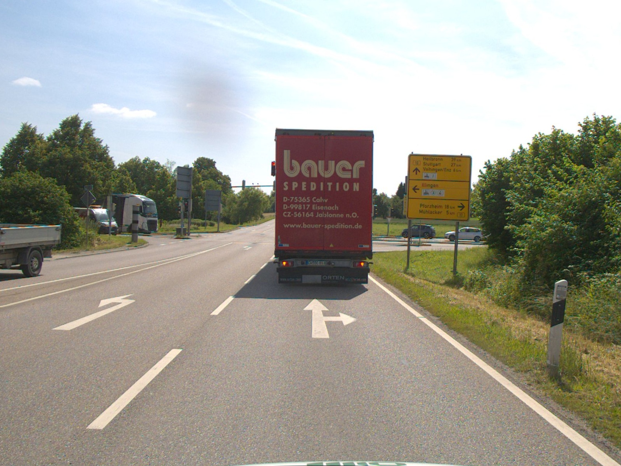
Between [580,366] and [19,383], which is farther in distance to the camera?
[580,366]

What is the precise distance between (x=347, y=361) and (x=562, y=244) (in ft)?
32.0

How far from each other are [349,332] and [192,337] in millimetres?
2261

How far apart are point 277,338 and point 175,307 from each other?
357cm

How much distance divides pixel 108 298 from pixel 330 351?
666 cm

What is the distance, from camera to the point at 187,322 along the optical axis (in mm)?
9950

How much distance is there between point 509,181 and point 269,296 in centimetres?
1537

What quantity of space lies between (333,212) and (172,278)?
521 centimetres

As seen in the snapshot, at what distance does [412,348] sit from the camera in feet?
26.8

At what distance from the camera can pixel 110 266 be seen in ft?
72.7

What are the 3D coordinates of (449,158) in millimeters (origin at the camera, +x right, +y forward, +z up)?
(5562, 24962, 2853)

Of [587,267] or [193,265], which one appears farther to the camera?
[193,265]

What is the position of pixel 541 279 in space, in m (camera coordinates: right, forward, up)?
(5.49, 14.80, -1.06)

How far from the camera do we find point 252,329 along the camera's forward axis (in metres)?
9.50

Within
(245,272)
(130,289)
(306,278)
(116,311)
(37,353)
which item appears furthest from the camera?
(245,272)

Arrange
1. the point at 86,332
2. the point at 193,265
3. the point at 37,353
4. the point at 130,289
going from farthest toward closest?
the point at 193,265
the point at 130,289
the point at 86,332
the point at 37,353

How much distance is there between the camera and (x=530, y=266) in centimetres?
1554

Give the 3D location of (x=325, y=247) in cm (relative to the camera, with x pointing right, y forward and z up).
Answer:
(38, 1609, -35)

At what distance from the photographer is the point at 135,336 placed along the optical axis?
8.57 m

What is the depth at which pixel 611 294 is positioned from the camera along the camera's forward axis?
11.2 metres

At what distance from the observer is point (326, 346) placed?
815 centimetres

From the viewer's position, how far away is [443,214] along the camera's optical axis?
81.9 ft

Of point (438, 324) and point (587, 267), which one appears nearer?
point (438, 324)
